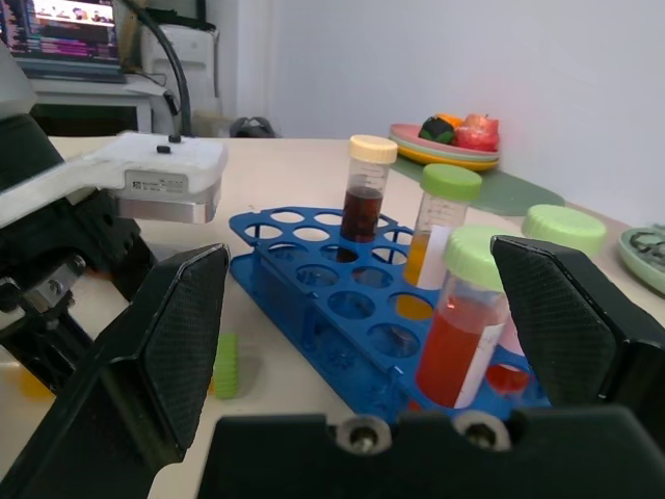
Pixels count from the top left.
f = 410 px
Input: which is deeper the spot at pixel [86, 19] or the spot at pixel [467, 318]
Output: spot at pixel [86, 19]
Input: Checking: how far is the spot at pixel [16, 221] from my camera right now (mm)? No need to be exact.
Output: 143
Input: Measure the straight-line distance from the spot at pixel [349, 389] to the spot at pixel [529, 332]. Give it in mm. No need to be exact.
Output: 155
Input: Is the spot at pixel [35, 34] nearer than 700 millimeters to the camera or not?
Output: no
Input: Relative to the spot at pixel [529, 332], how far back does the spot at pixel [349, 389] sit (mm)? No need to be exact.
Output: 140
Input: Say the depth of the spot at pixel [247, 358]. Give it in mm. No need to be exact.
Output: 246
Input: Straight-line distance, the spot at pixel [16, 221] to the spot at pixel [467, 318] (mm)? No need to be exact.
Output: 169
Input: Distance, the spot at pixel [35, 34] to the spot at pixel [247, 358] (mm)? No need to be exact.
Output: 1489
